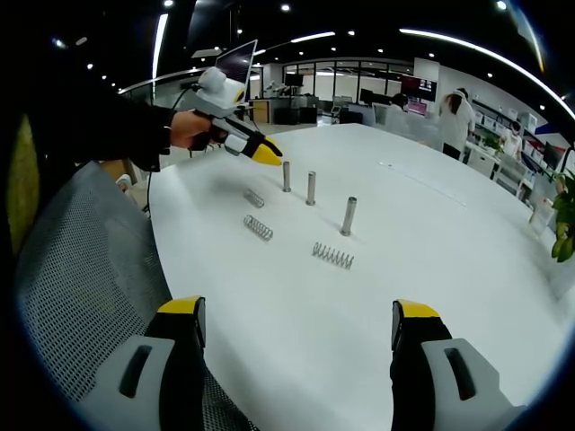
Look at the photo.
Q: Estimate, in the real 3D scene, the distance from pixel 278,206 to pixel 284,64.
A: 651.5 cm
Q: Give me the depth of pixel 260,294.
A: 19.3 cm
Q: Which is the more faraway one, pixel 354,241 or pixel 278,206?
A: pixel 278,206
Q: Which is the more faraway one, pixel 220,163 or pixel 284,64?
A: pixel 284,64
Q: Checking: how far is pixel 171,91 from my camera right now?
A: 397.9 cm
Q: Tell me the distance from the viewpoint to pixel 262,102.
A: 436.7 cm
